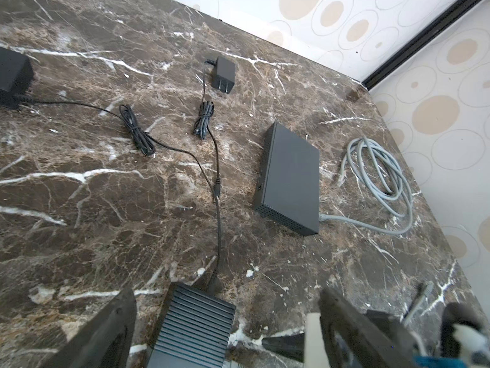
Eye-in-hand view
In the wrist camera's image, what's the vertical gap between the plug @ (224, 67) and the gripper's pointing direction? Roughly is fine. Up 3 inches
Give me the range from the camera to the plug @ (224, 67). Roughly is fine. ~15 inches
